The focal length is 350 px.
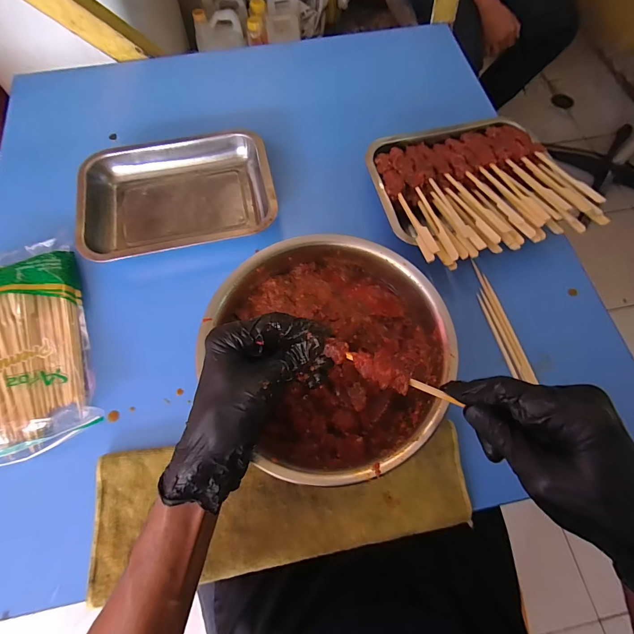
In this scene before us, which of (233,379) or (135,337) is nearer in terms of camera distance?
(233,379)

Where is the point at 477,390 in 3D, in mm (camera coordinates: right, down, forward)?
(105, 48, 227)

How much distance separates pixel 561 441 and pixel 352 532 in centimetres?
23.3

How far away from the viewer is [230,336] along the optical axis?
258mm

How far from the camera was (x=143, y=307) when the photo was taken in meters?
0.486

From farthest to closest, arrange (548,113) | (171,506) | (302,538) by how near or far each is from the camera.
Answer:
(548,113)
(302,538)
(171,506)

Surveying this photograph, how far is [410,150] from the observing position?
1.643 ft

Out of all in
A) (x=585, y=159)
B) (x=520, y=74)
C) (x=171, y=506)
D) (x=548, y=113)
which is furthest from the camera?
(x=548, y=113)

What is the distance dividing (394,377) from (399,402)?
13.2 centimetres

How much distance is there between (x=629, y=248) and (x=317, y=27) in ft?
5.350

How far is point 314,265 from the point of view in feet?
1.263

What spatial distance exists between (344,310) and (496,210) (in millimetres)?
238

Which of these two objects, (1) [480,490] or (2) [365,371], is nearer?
(2) [365,371]

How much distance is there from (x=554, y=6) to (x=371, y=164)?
3.506 feet

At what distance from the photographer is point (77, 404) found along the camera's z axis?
1.298 feet

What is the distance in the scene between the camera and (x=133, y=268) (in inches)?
18.48

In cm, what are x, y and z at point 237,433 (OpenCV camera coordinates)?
(-5.5, 8.0, 24.1)

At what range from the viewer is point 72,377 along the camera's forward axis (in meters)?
0.403

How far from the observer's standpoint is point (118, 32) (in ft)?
1.990

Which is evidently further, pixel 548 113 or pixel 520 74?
pixel 548 113

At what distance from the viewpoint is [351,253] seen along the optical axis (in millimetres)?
366

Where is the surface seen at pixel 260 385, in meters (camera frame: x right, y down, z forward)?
(-0.040, 0.049, 0.246)

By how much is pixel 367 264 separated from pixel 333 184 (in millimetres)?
205
